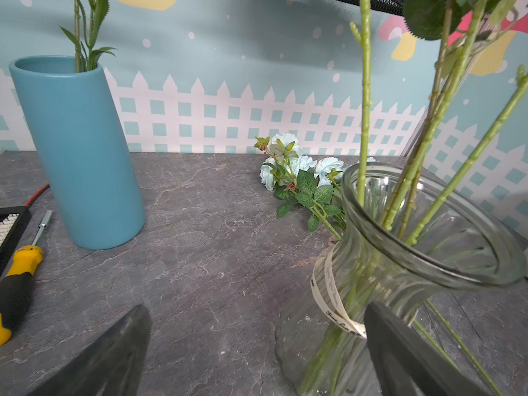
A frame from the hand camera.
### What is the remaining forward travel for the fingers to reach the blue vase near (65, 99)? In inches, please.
6.1 inches.

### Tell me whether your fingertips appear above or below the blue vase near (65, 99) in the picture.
Below.

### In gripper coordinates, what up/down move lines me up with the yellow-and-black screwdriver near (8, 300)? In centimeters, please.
Down: 10.5 centimeters.

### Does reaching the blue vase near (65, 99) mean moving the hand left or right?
Left.

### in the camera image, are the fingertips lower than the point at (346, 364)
No.

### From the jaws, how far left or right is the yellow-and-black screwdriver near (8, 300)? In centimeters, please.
Left: 25.2 centimeters.

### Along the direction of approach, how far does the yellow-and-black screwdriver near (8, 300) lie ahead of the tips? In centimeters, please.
9.1 centimeters.

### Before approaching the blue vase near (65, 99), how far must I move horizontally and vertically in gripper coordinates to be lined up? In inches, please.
Left: 6.9 inches / up: 2.6 inches.

